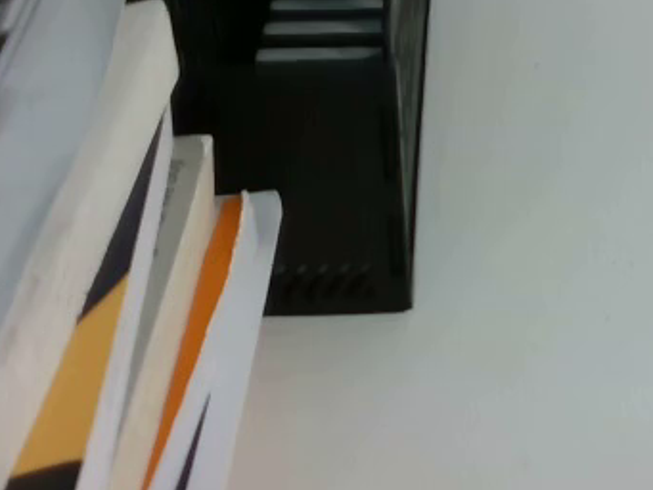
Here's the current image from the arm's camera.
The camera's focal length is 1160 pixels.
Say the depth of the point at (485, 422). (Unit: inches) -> 13.2 inches
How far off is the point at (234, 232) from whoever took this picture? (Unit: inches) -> 12.5 inches
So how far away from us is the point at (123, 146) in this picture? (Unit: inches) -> 10.2 inches
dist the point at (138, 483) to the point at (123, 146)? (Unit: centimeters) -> 7.3 centimeters
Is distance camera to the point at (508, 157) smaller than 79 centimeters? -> yes
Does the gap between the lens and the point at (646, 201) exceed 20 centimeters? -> yes
